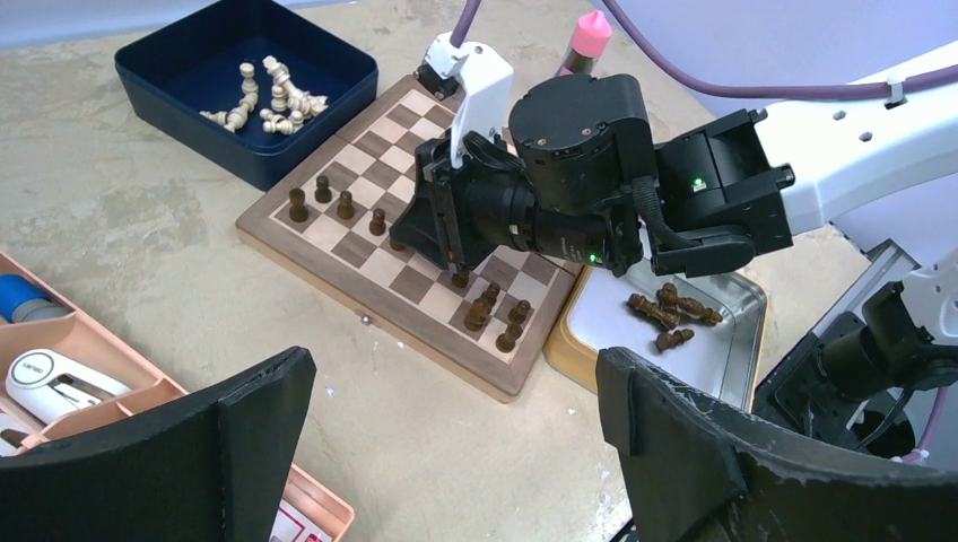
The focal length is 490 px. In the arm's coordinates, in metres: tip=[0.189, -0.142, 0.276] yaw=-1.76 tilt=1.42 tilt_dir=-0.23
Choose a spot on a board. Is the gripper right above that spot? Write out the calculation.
Board: at (384, 281)
Where the gripper would land: (387, 500)
Gap right in the image: about -0.024 m
Gap up in the image: about 0.173 m
Image right, in the arm's axes = (cos(yaw), sin(yaw)) = (cos(-1.76), sin(-1.76)) = (-0.188, -0.982)
Image up, in the arm's axes = (-sin(yaw), cos(yaw)) = (0.982, -0.188)
Move = gap right * image right + gap up * image up = -0.024 * (-0.188, -0.982) + 0.173 * (0.982, -0.188) = (0.174, -0.009) m
Target = tip + move = (0.189, -0.142) + (0.174, -0.009) = (0.363, -0.151) m
Length of the move = sqrt(0.174^2 + (-0.009)^2) = 0.174 m
Lined up (within 0.02 m)? 0.174 >= 0.02, so no
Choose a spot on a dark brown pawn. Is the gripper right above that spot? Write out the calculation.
Dark brown pawn: at (297, 197)
Where the gripper would land: (387, 500)
Gap right in the image: about -0.106 m
Gap up in the image: about 0.224 m
Image right, in the arm's axes = (cos(yaw), sin(yaw)) = (cos(-1.76), sin(-1.76)) = (-0.188, -0.982)
Image up, in the arm's axes = (-sin(yaw), cos(yaw)) = (0.982, -0.188)
Move = gap right * image right + gap up * image up = -0.106 * (-0.188, -0.982) + 0.224 * (0.982, -0.188) = (0.240, 0.062) m
Target = tip + move = (0.189, -0.142) + (0.240, 0.062) = (0.429, -0.080) m
Length of the move = sqrt(0.240^2 + 0.062^2) = 0.248 m
Lined up (within 0.02 m)? 0.248 >= 0.02, so no
